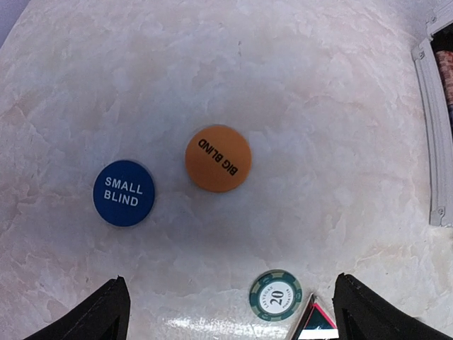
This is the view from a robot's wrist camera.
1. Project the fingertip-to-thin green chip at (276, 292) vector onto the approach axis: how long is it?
About 49 mm
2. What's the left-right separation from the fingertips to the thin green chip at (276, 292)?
35 mm right
